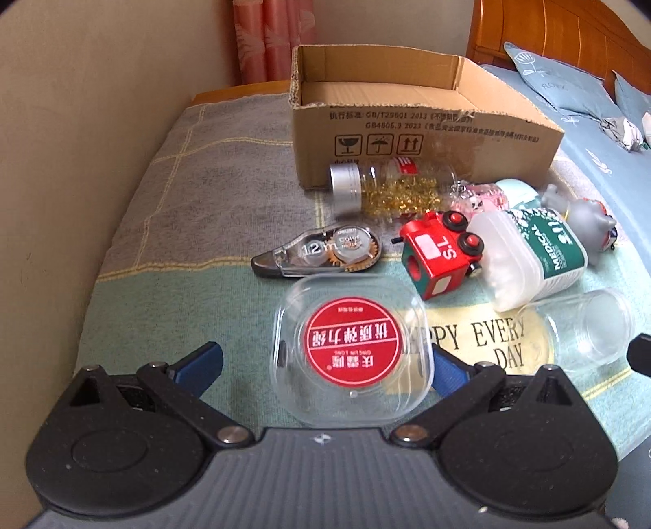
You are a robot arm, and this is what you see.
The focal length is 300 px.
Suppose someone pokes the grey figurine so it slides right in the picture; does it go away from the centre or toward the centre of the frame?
away from the centre
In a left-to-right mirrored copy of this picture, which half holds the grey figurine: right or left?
left
